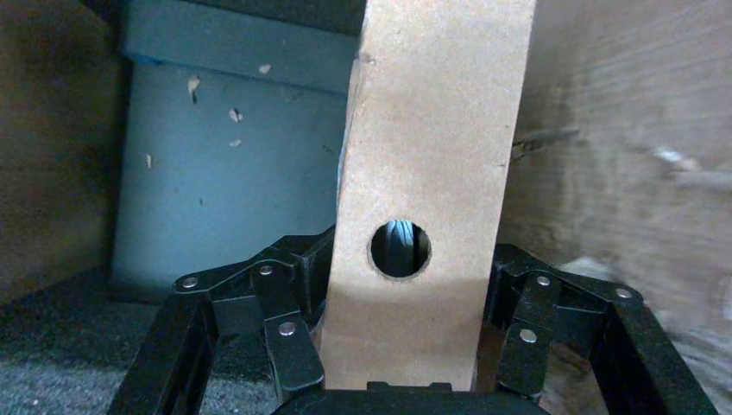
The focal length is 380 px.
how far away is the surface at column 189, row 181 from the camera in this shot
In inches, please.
~11.3in
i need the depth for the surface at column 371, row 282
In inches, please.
~4.7in
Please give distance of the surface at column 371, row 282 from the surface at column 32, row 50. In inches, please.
~10.6in
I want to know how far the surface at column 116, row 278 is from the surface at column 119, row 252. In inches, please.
~0.8in
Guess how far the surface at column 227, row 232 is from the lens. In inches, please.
~11.6in
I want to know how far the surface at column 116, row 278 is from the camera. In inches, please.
~11.4in
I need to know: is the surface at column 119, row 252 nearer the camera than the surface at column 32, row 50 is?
No
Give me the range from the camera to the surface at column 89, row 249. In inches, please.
~11.9in
